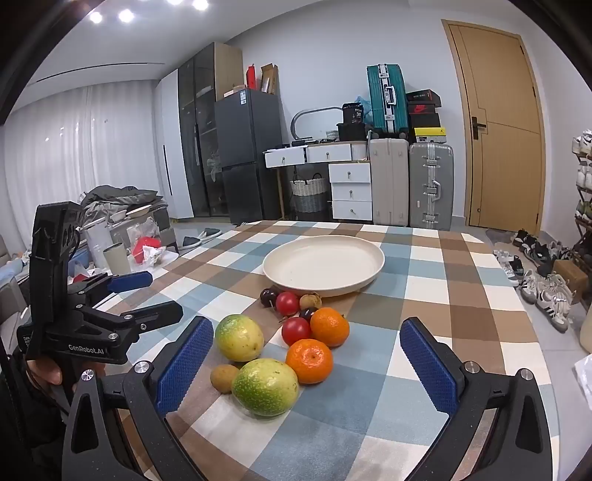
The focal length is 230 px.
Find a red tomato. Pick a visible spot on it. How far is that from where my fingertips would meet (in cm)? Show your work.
Where the fingertips would meet: at (308, 318), depth ~ 12.9 cm
Red tomato: at (296, 328), depth ~ 21.9 cm
Forward = object depth - fingertip depth = 21.9 - 12.9 = 9.0 cm
Right of the fingertips ~ -1.1 cm
Down from the fingertips ~ 3.5 cm
Total distance = sqrt(forward**2 + right**2 + down**2) = sqrt(9.0**2 + (-1.1)**2 + 3.5**2) = 9.7 cm
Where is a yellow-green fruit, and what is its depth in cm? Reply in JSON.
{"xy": [239, 336], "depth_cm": 19.2}
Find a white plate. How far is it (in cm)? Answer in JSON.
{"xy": [329, 266], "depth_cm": 38.2}
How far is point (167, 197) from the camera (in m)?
3.028
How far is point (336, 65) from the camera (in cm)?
165.1
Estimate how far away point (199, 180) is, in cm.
258.6
